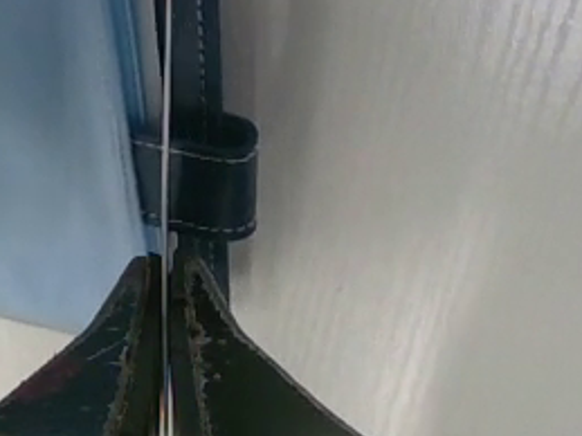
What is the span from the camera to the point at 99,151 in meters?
0.181

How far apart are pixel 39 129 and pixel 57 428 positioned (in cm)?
11.6

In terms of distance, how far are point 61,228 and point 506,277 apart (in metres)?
0.102

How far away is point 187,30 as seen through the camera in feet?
0.564

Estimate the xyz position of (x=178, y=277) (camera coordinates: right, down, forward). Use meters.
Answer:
(-0.017, 0.009, 0.130)

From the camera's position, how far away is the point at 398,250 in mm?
206

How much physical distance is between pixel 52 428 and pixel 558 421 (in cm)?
17.9

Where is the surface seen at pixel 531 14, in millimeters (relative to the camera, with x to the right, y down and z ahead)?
(45, -39, 171)

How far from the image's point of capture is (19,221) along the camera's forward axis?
19.8 centimetres

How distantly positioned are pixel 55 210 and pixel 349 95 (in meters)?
0.070

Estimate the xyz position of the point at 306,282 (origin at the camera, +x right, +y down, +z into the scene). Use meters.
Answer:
(0.003, 0.015, 0.214)

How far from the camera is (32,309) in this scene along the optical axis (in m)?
0.215

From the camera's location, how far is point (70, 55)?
0.556 ft

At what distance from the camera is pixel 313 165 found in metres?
0.195

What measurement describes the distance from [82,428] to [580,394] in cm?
17.2

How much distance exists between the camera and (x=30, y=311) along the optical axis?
0.706ft

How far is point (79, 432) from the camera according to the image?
0.077 metres
